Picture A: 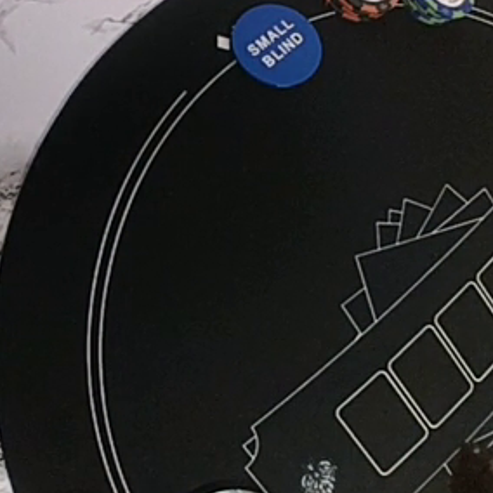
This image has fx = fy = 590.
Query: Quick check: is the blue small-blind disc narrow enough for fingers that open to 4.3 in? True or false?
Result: true
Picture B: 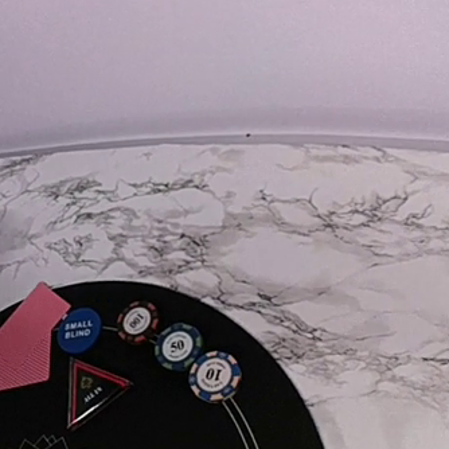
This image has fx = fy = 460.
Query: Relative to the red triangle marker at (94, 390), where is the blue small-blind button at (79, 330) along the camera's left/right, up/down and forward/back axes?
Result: left by 0.8 in, then up by 1.9 in, then forward by 1.8 in
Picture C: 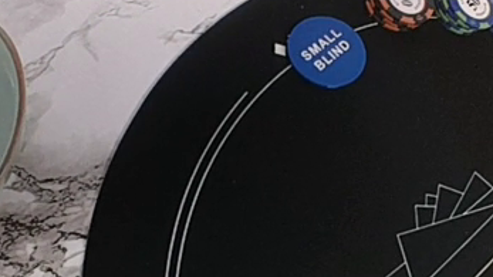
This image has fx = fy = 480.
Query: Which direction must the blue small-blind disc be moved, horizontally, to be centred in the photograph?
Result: left
